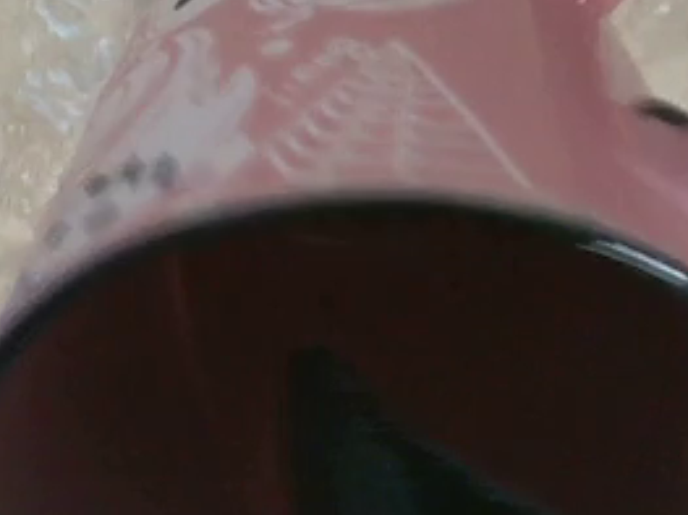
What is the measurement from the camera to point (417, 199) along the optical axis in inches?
3.93

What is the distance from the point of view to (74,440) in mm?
141

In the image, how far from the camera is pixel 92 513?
0.143 metres

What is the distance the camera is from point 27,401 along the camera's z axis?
0.127 metres

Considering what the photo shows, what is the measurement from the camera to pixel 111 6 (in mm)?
204

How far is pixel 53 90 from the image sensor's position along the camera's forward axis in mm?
218

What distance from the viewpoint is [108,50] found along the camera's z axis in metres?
0.210

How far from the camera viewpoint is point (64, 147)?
0.225 meters

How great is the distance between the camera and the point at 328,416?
0.373 feet
